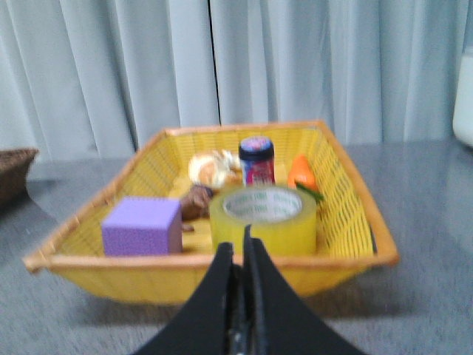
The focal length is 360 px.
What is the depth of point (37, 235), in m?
0.488
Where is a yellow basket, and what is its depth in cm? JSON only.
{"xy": [355, 242], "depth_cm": 32.3}
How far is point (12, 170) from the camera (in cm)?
57.3
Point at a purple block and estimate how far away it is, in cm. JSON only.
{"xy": [142, 225], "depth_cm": 32.9}
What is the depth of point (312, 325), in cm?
6.9
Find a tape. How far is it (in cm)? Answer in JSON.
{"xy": [281, 231], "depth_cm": 32.9}
